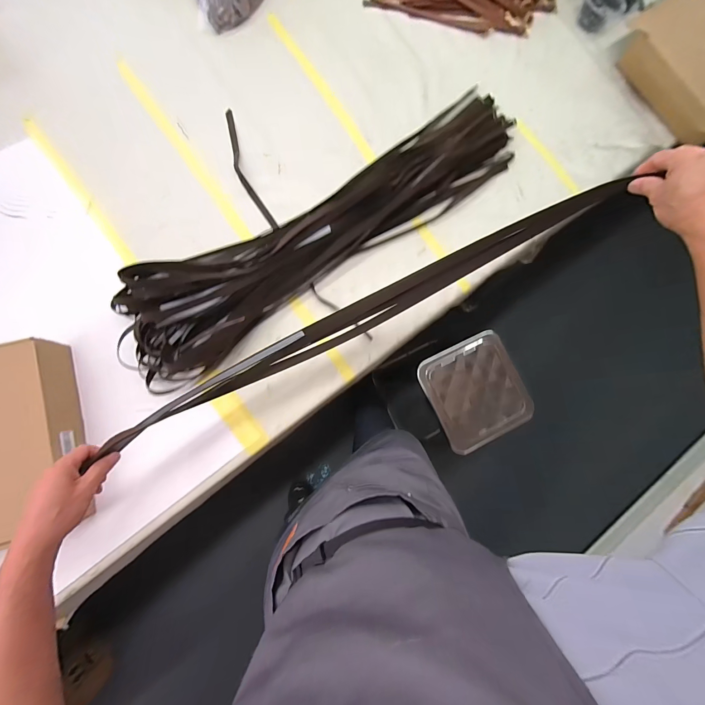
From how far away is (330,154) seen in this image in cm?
73.7

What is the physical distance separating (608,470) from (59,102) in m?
1.823

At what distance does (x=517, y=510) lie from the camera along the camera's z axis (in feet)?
4.433

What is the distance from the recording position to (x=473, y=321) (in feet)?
5.093

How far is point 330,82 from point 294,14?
188 millimetres

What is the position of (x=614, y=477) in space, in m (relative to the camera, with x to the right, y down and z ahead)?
(0.891, 0.424, 1.100)

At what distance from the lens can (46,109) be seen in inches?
26.58

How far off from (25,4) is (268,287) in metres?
0.806

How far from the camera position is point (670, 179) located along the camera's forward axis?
0.371m

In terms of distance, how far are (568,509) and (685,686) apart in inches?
52.21

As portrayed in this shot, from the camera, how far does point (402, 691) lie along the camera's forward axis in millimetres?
185

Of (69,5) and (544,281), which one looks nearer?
(69,5)

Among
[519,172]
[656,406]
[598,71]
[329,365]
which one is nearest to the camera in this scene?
[329,365]

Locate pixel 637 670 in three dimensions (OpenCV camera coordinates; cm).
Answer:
(14.8, 16.6, 16.9)

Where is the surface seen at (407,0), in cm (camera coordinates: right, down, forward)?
(13.8, -89.1, 81.9)

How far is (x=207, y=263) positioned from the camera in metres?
0.662

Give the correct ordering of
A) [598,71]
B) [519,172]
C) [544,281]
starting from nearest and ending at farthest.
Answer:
[519,172] < [598,71] < [544,281]

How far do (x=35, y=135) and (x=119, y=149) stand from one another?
0.164 metres

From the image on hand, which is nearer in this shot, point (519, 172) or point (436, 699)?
point (436, 699)

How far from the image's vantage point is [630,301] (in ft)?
3.653

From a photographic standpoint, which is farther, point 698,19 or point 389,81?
point 698,19

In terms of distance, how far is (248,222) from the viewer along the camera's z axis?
0.703 m

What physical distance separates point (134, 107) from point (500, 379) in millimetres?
1118
